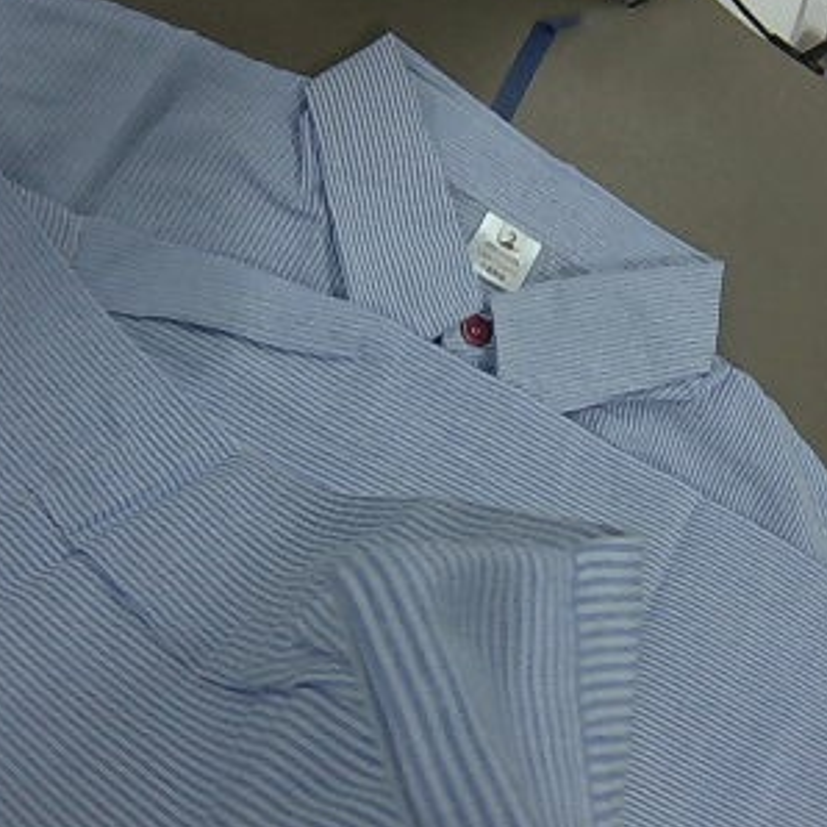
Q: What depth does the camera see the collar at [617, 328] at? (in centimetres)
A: 50.6
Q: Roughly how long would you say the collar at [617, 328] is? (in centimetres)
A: 17.2
